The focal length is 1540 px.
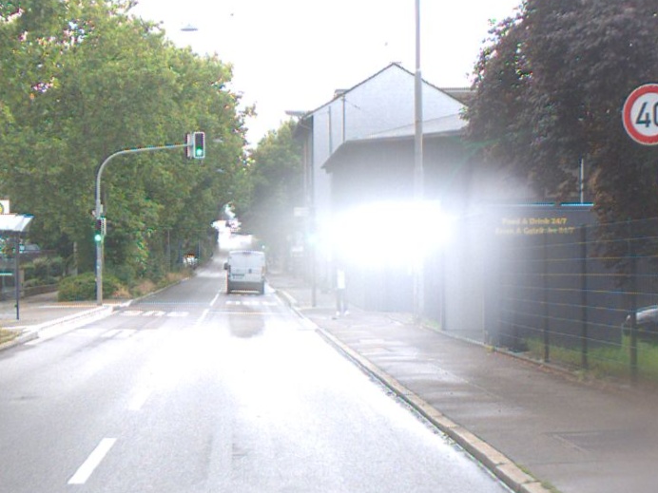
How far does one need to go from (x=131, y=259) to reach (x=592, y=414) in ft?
191

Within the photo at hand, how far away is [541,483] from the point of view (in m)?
10.8

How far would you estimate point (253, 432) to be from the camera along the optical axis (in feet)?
47.8

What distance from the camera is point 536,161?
22.7m

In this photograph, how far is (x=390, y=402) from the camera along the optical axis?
18.4 m

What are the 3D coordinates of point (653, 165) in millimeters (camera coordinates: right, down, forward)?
(3863, -910, 18460)

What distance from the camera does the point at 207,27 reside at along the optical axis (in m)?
37.6

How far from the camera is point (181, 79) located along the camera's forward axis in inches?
2865

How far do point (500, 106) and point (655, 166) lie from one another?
304cm

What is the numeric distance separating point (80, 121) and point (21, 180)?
18.1 ft

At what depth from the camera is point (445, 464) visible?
40.6ft

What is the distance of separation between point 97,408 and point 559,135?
21.6ft

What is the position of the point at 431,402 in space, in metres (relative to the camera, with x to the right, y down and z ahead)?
(1.17, 1.71, 17.68)

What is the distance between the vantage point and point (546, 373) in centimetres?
2087

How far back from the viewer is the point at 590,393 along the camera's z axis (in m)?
17.4

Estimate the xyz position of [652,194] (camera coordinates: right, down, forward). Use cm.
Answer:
(394, -61, 1890)

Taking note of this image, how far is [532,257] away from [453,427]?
9.67 metres

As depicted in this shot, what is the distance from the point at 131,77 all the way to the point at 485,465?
52.8m
